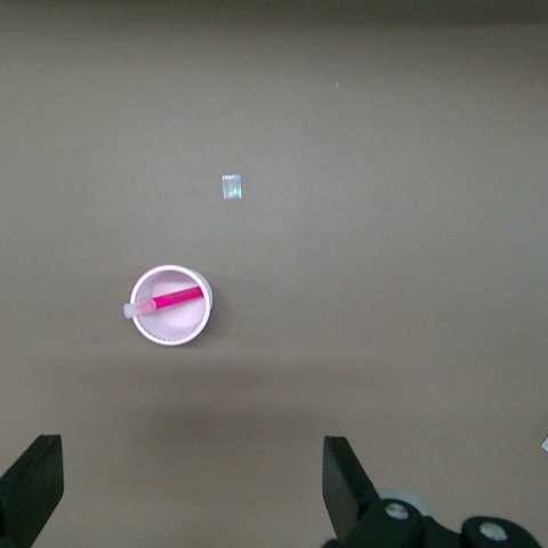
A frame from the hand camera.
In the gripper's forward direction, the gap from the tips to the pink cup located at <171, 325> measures 42.2cm.
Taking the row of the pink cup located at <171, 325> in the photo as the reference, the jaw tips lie below it.
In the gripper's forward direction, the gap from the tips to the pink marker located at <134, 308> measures 33.1cm.
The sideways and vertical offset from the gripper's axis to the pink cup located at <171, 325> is 5.8cm left and 3.7cm down.
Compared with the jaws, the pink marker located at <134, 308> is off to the left.
